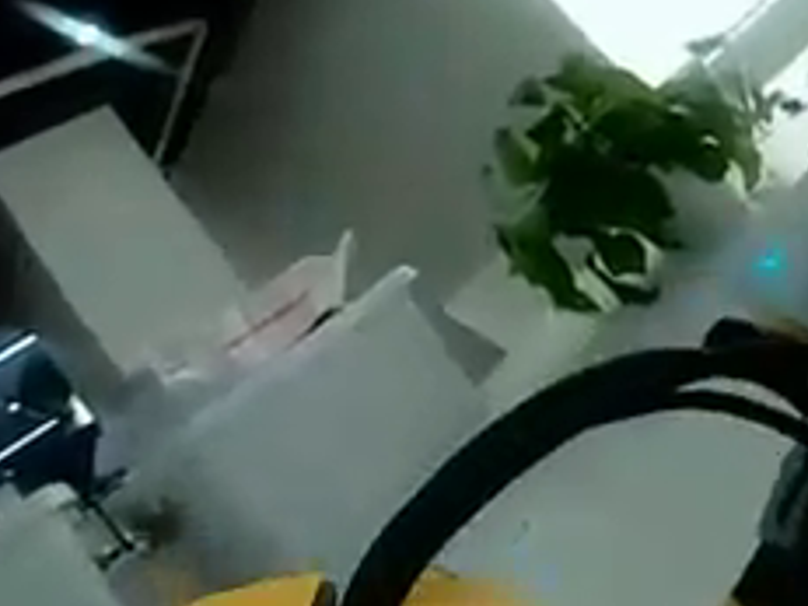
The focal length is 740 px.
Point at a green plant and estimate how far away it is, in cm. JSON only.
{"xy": [585, 166], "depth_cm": 91.0}
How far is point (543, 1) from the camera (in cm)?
258.1
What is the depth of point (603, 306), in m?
0.994
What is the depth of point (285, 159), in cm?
380.4
